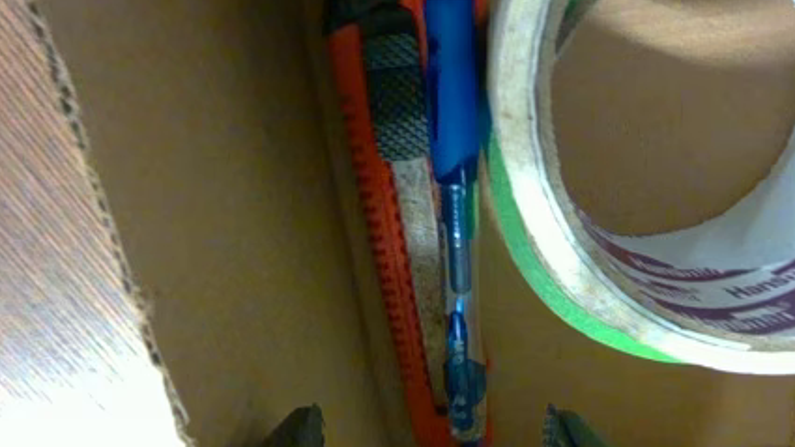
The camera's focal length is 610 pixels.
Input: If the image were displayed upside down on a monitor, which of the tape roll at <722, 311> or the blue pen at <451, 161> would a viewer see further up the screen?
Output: The tape roll
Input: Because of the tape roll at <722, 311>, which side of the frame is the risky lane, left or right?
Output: Right
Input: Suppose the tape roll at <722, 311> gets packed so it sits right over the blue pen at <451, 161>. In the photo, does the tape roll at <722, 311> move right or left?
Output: Left
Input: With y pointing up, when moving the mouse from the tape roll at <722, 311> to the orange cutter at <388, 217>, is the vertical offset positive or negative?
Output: Positive
